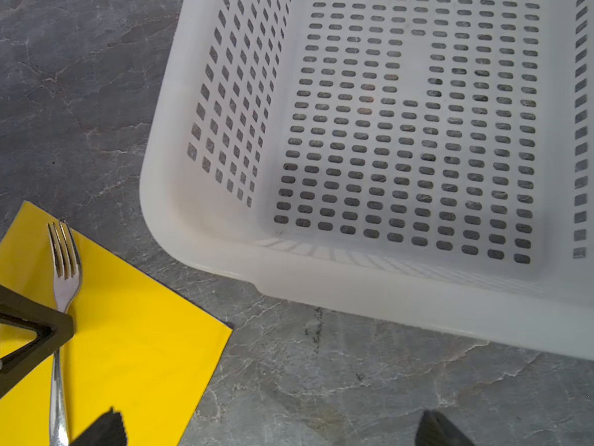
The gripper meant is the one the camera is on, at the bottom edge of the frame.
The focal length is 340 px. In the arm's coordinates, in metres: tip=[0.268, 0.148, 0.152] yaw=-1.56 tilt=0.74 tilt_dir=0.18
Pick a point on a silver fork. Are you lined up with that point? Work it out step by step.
Silver fork: at (62, 240)
Going straight down, the gripper lands at: (298, 372)
Error right in the image ≈ -0.182 m
Error up in the image ≈ 0.090 m
Image right, in the arm's axes = (cos(yaw), sin(yaw)) = (cos(-1.56), sin(-1.56)) = (0.011, -1.000)
Image up, in the arm's axes = (-sin(yaw), cos(yaw)) = (1.000, 0.011)
Move = error right × image right + error up × image up = -0.182 × (0.011, -1.000) + 0.090 × (1.000, 0.011) = (0.088, 0.183) m
New position = tip + move = (0.268, 0.148) + (0.088, 0.183) = (0.356, 0.331) m
Length of the move = √(0.088² + 0.183²) = 0.203 m
Lined up (within 0.02 m)? 0.203 ≥ 0.02, so no
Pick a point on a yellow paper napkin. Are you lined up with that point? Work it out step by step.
Yellow paper napkin: at (143, 351)
Going straight down, the gripper lands at: (298, 372)
Error right in the image ≈ -0.109 m
Error up in the image ≈ 0.012 m
Image right, in the arm's axes = (cos(yaw), sin(yaw)) = (cos(-1.56), sin(-1.56)) = (0.011, -1.000)
Image up, in the arm's axes = (-sin(yaw), cos(yaw)) = (1.000, 0.011)
Move = error right × image right + error up × image up = -0.109 × (0.011, -1.000) + 0.012 × (1.000, 0.011) = (0.011, 0.109) m
New position = tip + move = (0.268, 0.148) + (0.011, 0.109) = (0.279, 0.257) m
Length of the move = √(0.011² + 0.109²) = 0.110 m
Lined up (within 0.02 m)? 0.110 ≥ 0.02, so no
